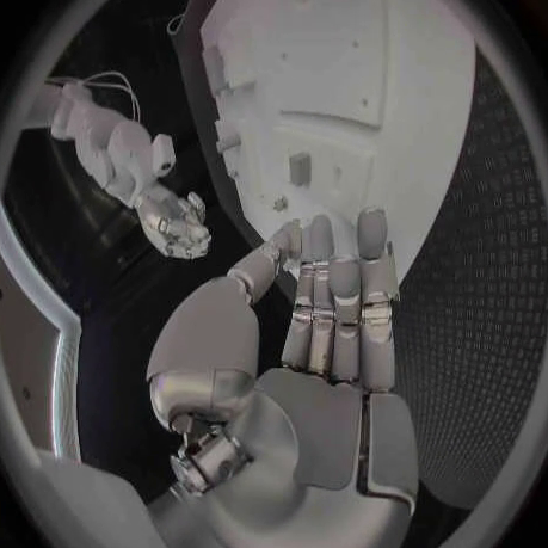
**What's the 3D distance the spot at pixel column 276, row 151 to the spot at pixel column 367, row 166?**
4.4 inches

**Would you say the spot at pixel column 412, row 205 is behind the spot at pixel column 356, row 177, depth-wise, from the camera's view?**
nope

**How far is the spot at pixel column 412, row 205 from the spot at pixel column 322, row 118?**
3.4 inches

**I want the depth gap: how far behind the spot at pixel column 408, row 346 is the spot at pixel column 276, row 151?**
1.6 inches

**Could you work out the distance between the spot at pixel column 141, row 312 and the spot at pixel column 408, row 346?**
44.6 inches

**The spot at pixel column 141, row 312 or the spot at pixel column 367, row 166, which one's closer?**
the spot at pixel column 367, row 166

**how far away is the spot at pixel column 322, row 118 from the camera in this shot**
4.1 inches

